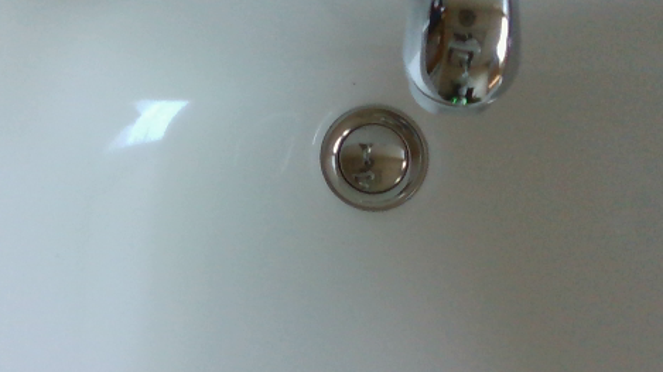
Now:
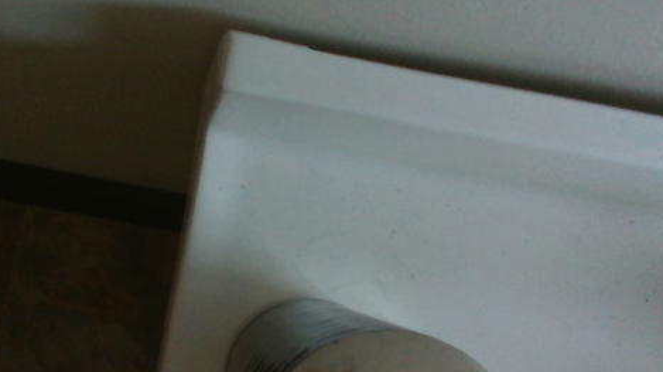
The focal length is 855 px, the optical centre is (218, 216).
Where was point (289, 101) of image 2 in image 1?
out of view
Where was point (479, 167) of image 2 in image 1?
out of view
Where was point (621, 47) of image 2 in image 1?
out of view
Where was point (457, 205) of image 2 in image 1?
out of view
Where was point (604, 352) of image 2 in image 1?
out of view
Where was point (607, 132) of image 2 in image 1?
out of view
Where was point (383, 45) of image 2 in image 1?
out of view
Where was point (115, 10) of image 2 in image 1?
out of view
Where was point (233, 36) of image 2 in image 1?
out of view
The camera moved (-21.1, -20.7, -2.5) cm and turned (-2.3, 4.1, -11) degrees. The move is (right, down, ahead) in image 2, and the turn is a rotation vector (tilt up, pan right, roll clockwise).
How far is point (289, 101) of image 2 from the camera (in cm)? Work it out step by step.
In image 1: out of view, so can't triangulate
Depth by eye ≈ 27.9 cm
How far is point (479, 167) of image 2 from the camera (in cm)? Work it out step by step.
In image 1: out of view, so can't triangulate
Depth by eye ≈ 31.3 cm
